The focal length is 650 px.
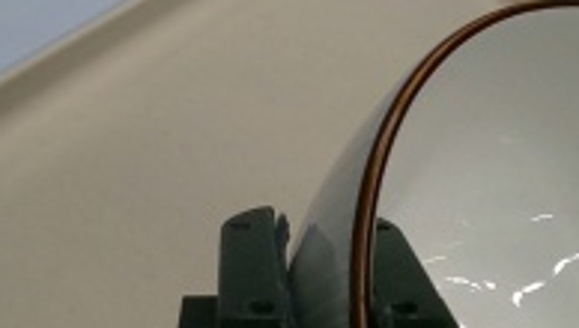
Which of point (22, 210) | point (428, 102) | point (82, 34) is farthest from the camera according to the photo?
point (82, 34)

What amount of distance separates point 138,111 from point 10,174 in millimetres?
42

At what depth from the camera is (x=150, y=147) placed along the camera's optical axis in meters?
0.186

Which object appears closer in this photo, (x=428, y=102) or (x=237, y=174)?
(x=428, y=102)

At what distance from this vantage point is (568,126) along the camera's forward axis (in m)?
0.115

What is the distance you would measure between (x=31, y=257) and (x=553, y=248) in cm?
11.9

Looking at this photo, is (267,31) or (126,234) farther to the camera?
(267,31)

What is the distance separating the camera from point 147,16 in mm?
204

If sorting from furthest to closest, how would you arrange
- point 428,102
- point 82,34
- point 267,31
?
point 267,31, point 82,34, point 428,102

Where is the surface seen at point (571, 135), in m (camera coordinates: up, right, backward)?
(0.005, 0.048, -0.116)

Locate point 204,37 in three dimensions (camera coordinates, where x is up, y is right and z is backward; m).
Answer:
(0.041, -0.028, -0.215)

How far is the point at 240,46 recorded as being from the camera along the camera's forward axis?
0.716 feet

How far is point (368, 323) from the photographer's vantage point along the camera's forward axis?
65mm

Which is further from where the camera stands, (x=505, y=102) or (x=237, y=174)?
(x=237, y=174)

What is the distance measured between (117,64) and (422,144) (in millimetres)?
114

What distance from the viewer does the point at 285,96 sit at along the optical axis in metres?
0.214

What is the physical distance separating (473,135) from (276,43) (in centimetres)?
12.2

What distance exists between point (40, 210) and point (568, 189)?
0.404ft

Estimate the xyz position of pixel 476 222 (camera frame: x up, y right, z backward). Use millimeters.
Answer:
(-11, 35, -126)

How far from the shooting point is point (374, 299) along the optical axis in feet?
0.224

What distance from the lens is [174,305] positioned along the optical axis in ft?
0.535

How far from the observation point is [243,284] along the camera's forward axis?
0.233 ft

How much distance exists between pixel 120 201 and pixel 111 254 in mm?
16
